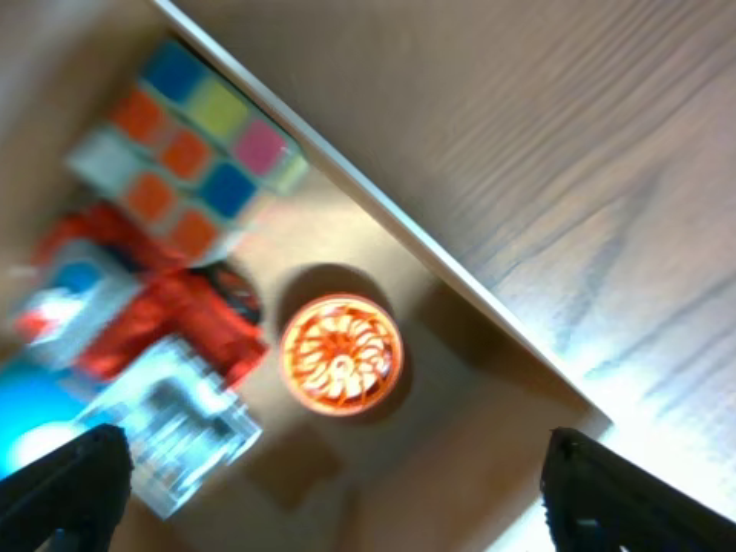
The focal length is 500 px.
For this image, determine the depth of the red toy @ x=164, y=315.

About 16.6 centimetres.

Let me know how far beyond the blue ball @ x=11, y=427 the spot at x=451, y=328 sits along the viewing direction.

About 6.3 centimetres.

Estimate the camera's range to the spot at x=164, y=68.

About 15.8 centimetres.

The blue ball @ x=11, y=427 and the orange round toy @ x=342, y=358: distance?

About 12.8 centimetres.

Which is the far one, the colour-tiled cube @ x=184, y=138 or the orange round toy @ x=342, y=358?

The orange round toy.

